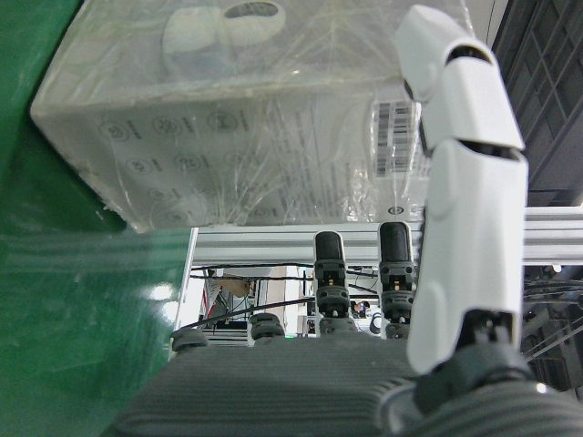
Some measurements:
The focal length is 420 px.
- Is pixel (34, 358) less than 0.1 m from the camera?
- no
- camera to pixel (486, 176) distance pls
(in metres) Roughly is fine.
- 0.07 m
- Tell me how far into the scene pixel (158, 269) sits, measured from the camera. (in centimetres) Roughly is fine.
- 27 cm
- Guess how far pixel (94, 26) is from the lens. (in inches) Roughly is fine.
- 6 in
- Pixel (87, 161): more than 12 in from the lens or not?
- no
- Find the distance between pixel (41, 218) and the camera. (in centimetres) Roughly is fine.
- 15 cm
